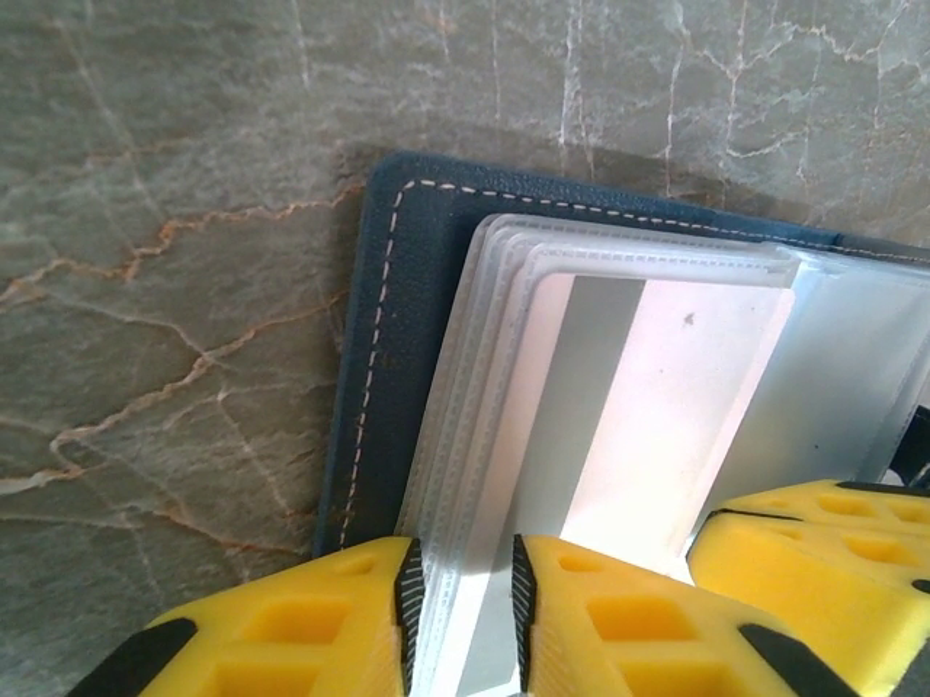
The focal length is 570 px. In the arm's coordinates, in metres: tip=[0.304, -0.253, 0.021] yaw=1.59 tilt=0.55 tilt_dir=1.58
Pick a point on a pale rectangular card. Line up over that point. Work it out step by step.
Pale rectangular card: pixel (683, 378)
Spot straight below the gripper: (465, 561)
Gap right in the picture ≈ 0.039 m
Gap up in the picture ≈ 0.024 m
Picture right, in the arm's axes = (cos(yaw), sin(yaw)) = (cos(1.59), sin(1.59)) = (-0.019, 1.000)
Picture up, in the arm's axes = (-sin(yaw), cos(yaw)) = (-1.000, -0.019)
Move = gap right · picture right + gap up · picture up = 0.039 · (-0.019, 1.000) + 0.024 · (-1.000, -0.019) = (-0.025, 0.039) m
Target = tip + move = (0.304, -0.253) + (-0.025, 0.039) = (0.279, -0.214) m
Length of the move = √((-0.025)² + 0.039²) = 0.046 m
Lined up before the move (within 0.02 m)? 0.046 ≥ 0.02, so no
